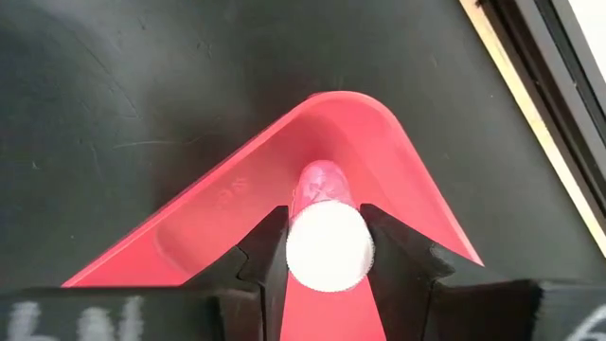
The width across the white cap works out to 2.3 centimetres.
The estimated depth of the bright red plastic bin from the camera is 14.0 centimetres.
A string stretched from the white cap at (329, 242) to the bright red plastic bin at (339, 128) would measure 7.3 centimetres.
